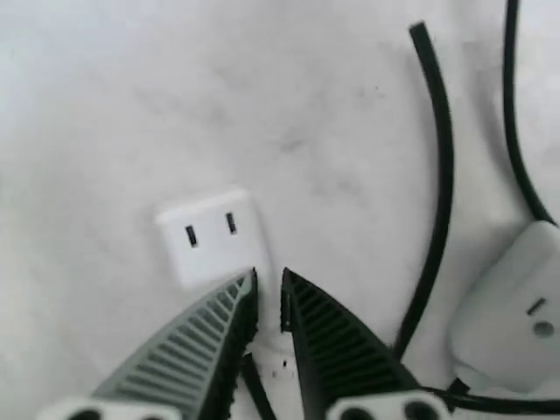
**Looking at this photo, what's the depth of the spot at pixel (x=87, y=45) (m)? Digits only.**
0.107

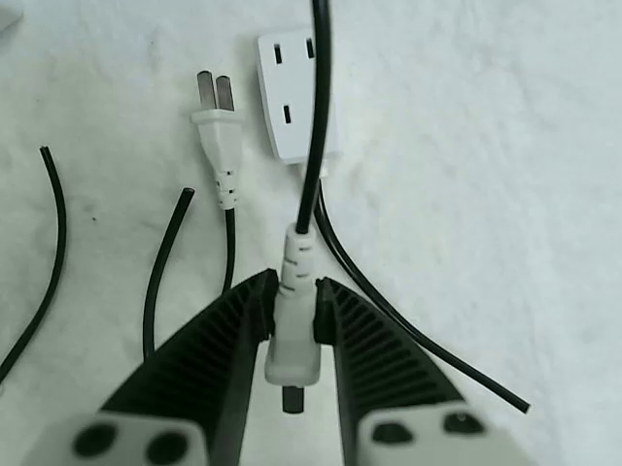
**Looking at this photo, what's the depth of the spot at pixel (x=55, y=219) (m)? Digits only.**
0.204

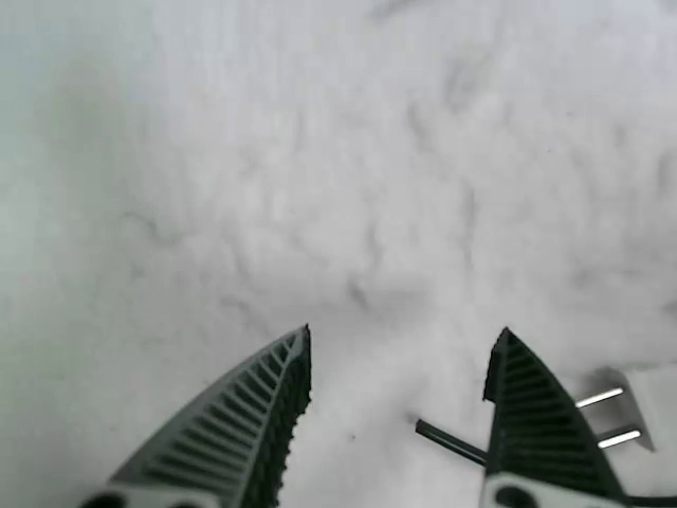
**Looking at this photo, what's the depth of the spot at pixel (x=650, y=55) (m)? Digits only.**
0.127

